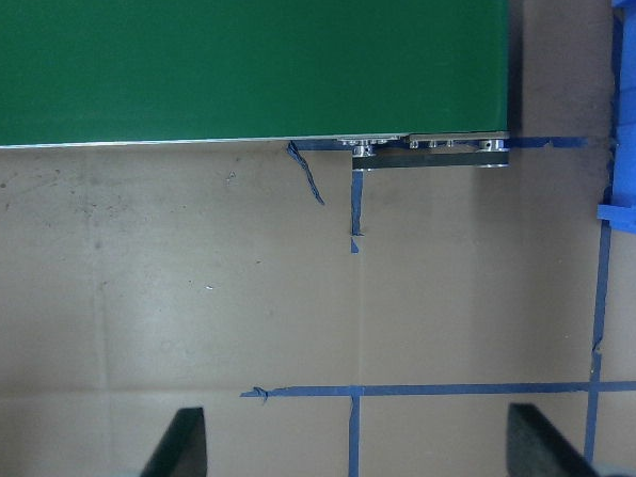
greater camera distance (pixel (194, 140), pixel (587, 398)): Pixel (587, 398).
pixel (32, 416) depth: 49.1 centimetres.
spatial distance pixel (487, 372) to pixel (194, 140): 35.0 centimetres.
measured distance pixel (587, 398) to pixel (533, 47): 34.3 centimetres.
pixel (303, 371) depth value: 48.7 centimetres.
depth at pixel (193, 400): 49.0 centimetres.
